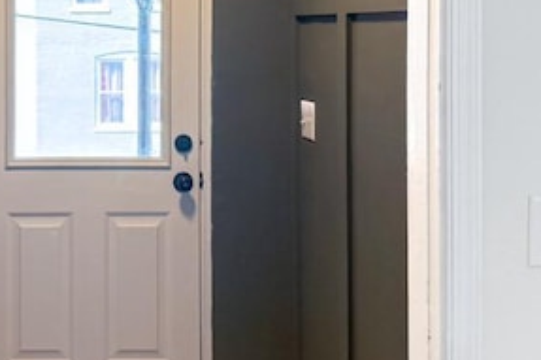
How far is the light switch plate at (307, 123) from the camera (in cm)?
347.7
